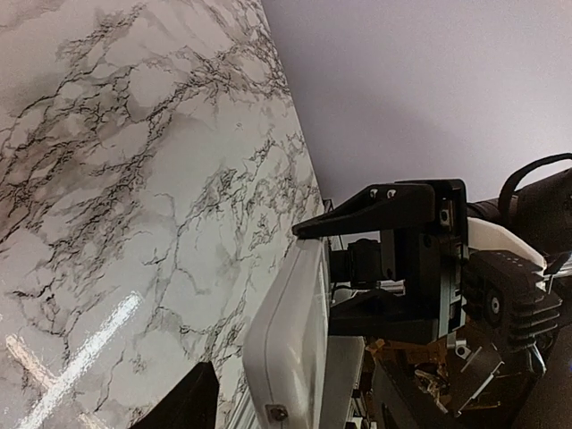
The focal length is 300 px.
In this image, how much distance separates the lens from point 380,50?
20.90 inches

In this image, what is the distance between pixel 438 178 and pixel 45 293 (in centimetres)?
70.3

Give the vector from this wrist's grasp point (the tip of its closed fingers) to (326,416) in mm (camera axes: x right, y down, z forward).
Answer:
(73, 368, 459)

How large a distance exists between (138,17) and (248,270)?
12.37 inches

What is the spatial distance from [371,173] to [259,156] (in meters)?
0.33

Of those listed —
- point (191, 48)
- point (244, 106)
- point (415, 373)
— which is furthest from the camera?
point (415, 373)

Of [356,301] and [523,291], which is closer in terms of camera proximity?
[523,291]

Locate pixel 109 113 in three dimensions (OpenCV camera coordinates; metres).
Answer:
(-0.146, -0.085, 0.201)

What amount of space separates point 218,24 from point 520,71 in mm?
594

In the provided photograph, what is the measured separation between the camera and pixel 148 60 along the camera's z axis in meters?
0.24

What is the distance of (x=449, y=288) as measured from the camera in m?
0.17

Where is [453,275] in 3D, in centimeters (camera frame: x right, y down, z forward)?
(9.9, 3.4, 16.5)

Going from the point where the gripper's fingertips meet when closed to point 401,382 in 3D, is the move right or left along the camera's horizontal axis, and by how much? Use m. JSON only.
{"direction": "right", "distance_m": 0.030}

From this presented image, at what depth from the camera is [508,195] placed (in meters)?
0.18

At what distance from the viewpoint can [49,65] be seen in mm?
147

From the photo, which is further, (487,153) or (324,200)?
(324,200)

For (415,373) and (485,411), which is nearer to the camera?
(415,373)

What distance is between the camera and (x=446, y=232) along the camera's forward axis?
0.17m

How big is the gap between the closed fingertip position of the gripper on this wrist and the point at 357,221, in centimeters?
9.2

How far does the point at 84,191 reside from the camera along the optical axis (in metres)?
0.18

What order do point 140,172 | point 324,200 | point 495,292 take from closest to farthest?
point 495,292 < point 140,172 < point 324,200

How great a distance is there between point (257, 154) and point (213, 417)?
379mm

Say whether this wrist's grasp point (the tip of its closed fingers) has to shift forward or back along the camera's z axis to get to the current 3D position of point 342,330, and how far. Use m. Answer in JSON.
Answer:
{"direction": "forward", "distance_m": 0.077}

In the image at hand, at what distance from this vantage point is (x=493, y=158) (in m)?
0.57

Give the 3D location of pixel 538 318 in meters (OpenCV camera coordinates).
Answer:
(0.096, 0.038, 0.086)

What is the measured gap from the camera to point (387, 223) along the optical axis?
0.16 meters

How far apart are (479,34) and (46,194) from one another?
71.4cm
